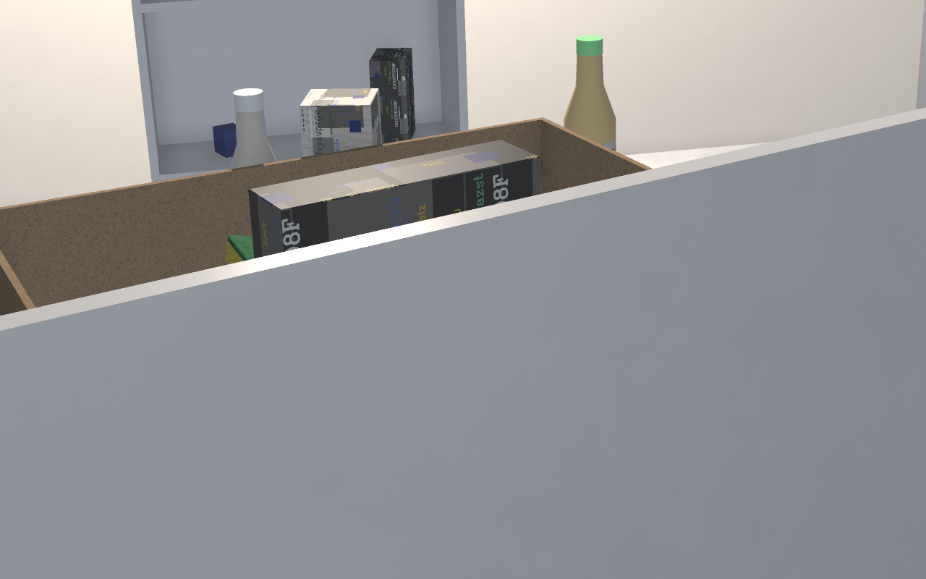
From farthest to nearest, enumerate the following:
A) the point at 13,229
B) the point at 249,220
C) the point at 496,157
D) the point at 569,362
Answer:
the point at 249,220
the point at 13,229
the point at 496,157
the point at 569,362

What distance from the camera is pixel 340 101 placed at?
1564 millimetres

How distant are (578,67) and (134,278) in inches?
21.99

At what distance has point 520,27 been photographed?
4.471 meters

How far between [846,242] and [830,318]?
0.183 ft

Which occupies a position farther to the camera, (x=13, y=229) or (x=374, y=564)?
(x=13, y=229)

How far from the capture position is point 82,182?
4389 millimetres

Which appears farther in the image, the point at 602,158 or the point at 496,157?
the point at 602,158

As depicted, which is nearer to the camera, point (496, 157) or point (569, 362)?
point (569, 362)

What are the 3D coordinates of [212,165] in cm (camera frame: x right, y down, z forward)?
(-43.5, -21.5, 265.5)

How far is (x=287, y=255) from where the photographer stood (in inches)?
33.93

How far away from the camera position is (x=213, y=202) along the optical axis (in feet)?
4.909

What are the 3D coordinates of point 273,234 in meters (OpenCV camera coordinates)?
(-0.121, -0.035, 0.977)

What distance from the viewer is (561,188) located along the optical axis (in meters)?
1.619

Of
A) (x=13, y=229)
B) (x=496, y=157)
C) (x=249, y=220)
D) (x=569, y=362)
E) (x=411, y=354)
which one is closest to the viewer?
(x=411, y=354)

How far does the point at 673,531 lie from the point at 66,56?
11.525ft

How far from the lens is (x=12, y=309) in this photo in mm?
1254

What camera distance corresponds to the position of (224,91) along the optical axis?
109.10 inches

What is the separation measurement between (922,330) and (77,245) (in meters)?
0.776

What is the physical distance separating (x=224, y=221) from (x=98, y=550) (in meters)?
0.701

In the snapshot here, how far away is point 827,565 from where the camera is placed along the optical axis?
46.23 inches

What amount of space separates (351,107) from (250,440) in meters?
0.731

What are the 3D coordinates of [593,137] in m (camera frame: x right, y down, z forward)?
(0.147, -0.171, 1.724)
